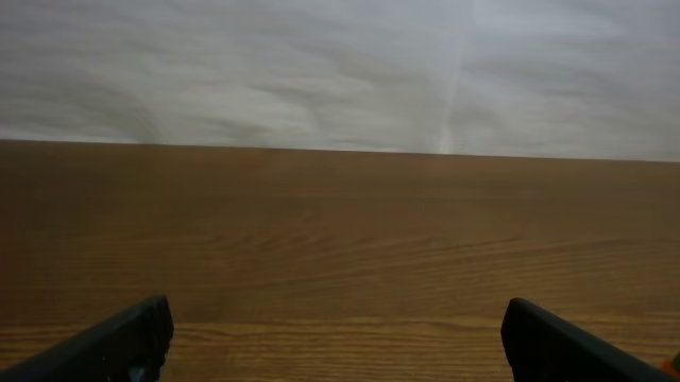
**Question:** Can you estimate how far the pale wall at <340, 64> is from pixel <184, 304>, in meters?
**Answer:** 0.430 m

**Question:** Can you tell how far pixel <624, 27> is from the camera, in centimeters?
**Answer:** 56.8 cm

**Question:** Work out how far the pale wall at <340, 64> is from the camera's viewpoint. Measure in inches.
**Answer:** 22.3 in

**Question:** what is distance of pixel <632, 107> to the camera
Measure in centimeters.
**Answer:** 64.1 cm

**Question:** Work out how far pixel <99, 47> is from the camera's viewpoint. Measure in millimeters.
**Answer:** 519 mm

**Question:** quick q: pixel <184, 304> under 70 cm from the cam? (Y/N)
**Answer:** Y

